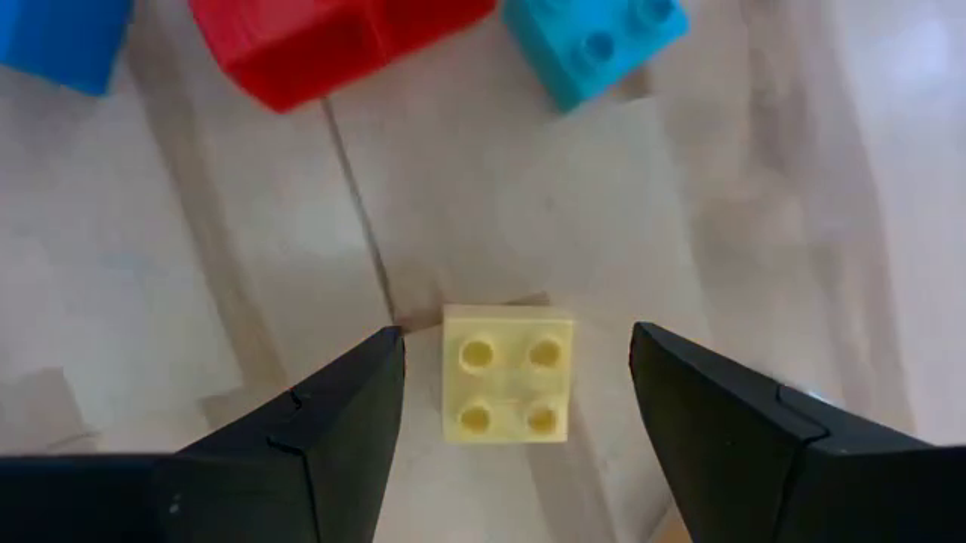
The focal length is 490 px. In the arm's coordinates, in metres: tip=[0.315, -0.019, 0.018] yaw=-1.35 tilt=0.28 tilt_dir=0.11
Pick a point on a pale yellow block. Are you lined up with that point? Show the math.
Pale yellow block: at (509, 371)
Spot straight below the gripper: (520, 340)
Error right in the picture: about -0.003 m
Error up in the picture: about -0.008 m
Picture right, in the arm's axes = (cos(yaw), sin(yaw)) = (cos(-1.35), sin(-1.35)) = (0.219, -0.976)
Picture up, in the arm's axes = (-sin(yaw), cos(yaw)) = (0.976, 0.219)
Move = error right * picture right + error up * picture up = -0.003 * (0.219, -0.976) + (-0.008) * (0.976, 0.219) = (-0.008, 0.001) m
Goal = tip + move = (0.315, -0.019) + (-0.008, 0.001) = (0.307, -0.018) m
Distance to move = sqrt((-0.008)^2 + 0.001^2) = 0.008 m
Lined up (within 0.02 m)? 0.008 < 0.02, so yes
